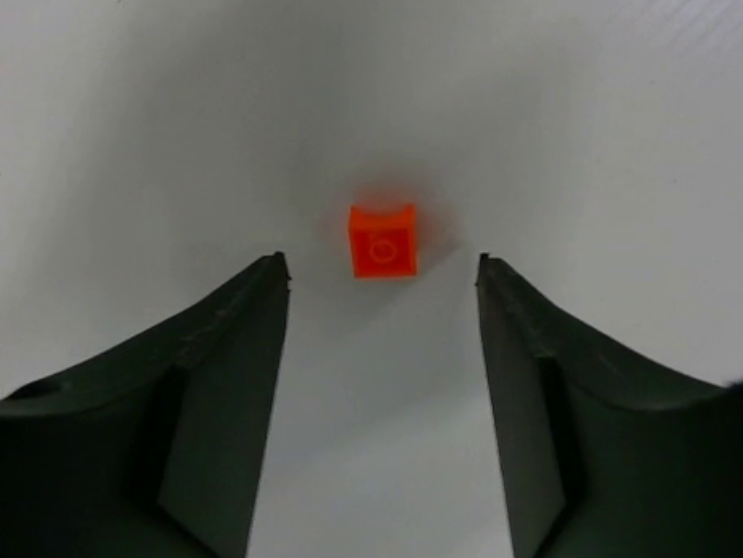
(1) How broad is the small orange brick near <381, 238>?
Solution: roughly 16 millimeters
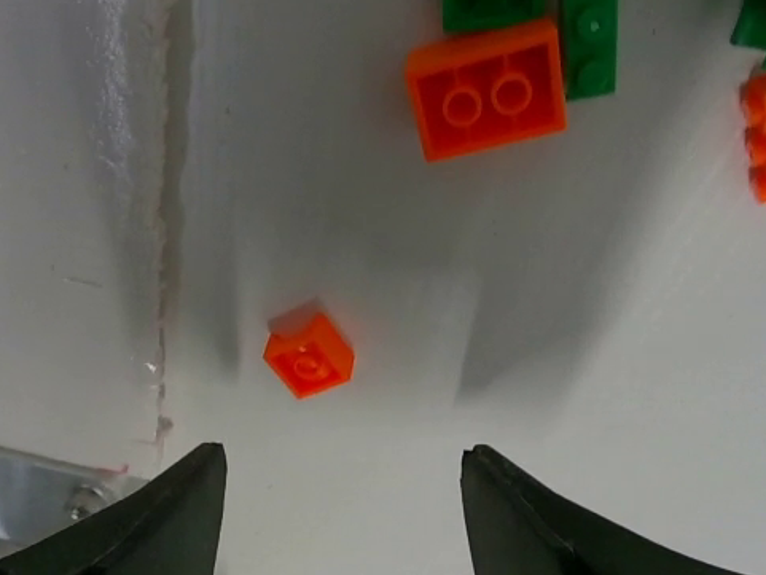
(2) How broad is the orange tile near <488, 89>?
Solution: roughly 23 millimeters
